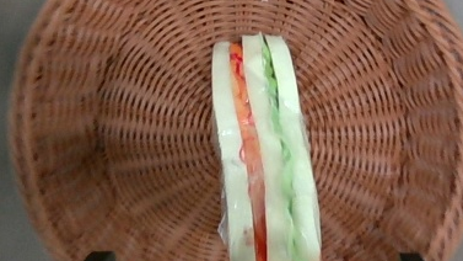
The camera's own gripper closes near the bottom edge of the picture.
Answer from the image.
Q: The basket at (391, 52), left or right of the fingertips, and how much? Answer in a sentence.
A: It's 77mm to the right.
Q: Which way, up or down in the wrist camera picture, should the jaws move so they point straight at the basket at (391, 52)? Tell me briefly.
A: Needs to go up.
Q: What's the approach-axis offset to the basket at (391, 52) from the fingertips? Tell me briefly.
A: Around 167mm to go.
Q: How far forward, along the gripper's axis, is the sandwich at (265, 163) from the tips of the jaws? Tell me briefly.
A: 91mm or so.
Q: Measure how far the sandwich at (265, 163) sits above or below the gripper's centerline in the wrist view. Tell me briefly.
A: Looks like 8mm up.
